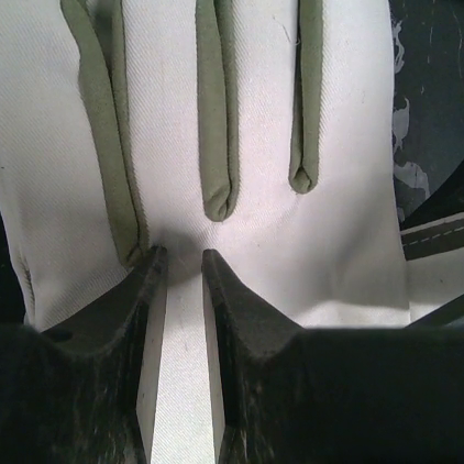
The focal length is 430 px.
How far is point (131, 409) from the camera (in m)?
0.070
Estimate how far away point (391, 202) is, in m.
0.166
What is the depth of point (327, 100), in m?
0.138
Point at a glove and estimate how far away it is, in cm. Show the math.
Pixel: (233, 134)
Edge pixels: (10, 252), (391, 126)
Apparent span = sqrt((391 - 10)**2 + (252 - 126)**2) = 401 px
Real span ~ 13.6 cm
Distance from the camera = focal length * real span / apparent span = 430 * 13.6 / 401 = 14.6 cm
